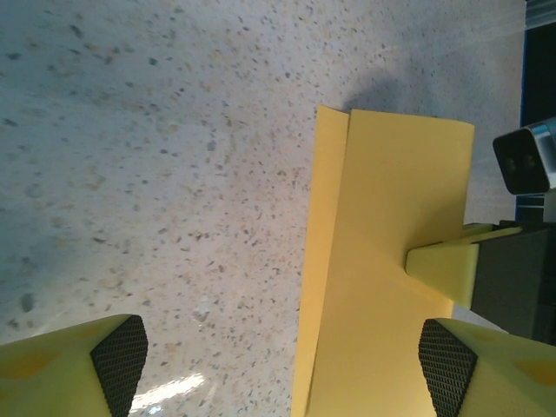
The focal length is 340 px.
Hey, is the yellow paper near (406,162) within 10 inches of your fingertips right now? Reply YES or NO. YES.
